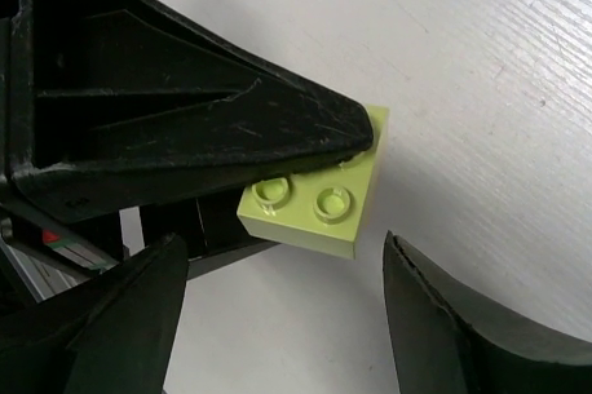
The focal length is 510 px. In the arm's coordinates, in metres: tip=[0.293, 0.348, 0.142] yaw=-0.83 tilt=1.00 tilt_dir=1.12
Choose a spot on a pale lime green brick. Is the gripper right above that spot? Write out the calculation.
Pale lime green brick: at (312, 209)
Going straight down, the gripper lands at: (284, 247)
Error right in the image ~ 0.017 m
Error up in the image ~ 0.011 m
Image right, in the arm's axes = (cos(yaw), sin(yaw)) = (cos(-0.83), sin(-0.83)) = (0.675, -0.738)
Image up, in the arm's axes = (-sin(yaw), cos(yaw)) = (0.738, 0.675)
Move = error right * image right + error up * image up = 0.017 * (0.675, -0.738) + 0.011 * (0.738, 0.675) = (0.020, -0.005) m
New position = tip + move = (0.293, 0.348) + (0.020, -0.005) = (0.313, 0.343) m
Distance to move = sqrt(0.020**2 + (-0.005)**2) = 0.021 m
Lined up (within 0.02 m)? 0.021 >= 0.02, so no
